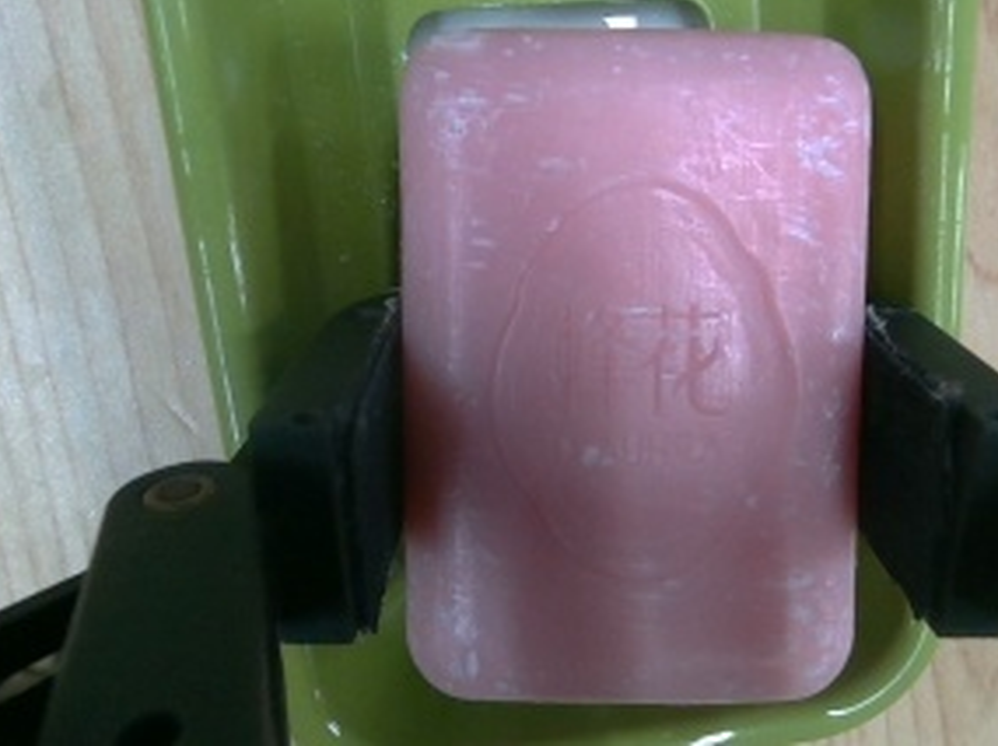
<question>Does the pink soap bar measure wider than 1 inch across? Answer in JSON.</question>
<answer>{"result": true}</answer>
<question>I'd like the distance from the camera to the pink soap bar. In inches, please. Answer in JSON.</question>
<answer>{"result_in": 2.9}</answer>
<question>How long is the pink soap bar in actual size? In inches, please. Answer in JSON.</question>
<answer>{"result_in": 2.8}</answer>
